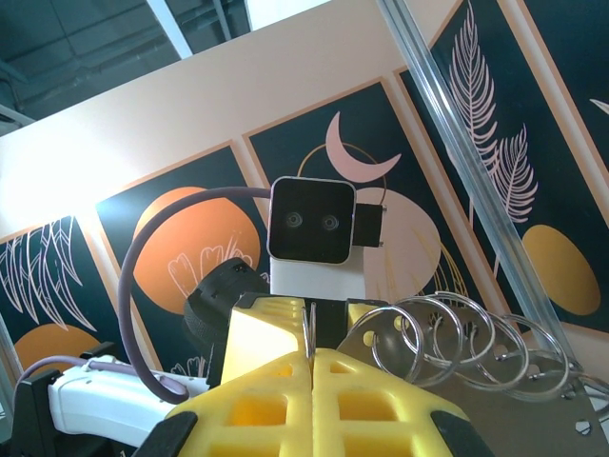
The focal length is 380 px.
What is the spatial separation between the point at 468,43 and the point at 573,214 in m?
0.338

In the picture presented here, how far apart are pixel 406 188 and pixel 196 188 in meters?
0.438

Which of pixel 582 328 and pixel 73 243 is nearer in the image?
pixel 582 328

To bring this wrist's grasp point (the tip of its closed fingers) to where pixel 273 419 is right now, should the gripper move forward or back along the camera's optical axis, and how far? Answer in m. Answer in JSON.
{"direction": "back", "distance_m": 0.021}

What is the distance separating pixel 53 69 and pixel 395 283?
2899mm

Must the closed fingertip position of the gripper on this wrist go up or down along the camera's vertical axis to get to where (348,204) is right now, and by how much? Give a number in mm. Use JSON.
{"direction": "up", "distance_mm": 49}

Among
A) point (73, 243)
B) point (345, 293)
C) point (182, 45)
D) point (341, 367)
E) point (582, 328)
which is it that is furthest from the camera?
point (182, 45)

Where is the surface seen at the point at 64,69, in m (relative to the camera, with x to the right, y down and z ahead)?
(-1.661, -1.124, 2.575)

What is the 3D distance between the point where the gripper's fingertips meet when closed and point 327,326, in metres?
0.086

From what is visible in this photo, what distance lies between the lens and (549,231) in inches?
25.96

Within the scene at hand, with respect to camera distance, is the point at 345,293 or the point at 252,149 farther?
the point at 252,149

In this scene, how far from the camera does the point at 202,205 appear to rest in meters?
0.774

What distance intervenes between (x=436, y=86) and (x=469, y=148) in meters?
0.147

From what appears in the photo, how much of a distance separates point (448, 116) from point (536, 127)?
0.216 m

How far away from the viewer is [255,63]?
791mm

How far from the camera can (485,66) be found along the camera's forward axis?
63.6 centimetres

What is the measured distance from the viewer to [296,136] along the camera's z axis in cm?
78.9

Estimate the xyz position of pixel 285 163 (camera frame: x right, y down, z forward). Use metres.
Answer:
(-0.038, -0.144, 0.786)

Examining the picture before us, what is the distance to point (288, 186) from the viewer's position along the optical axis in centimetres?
19.0

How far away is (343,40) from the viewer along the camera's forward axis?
0.802 m

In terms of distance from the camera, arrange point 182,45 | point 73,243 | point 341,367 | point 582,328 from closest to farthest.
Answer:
point 341,367, point 582,328, point 73,243, point 182,45

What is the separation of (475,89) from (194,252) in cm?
62.5

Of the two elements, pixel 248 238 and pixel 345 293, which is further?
pixel 248 238

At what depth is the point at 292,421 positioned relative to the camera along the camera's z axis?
0.201ft

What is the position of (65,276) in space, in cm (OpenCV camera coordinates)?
(-48.4, 8.9, 75.4)

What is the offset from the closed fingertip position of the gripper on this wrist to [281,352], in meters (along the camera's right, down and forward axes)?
(-0.009, -0.001, 0.012)

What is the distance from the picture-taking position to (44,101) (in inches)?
101.05
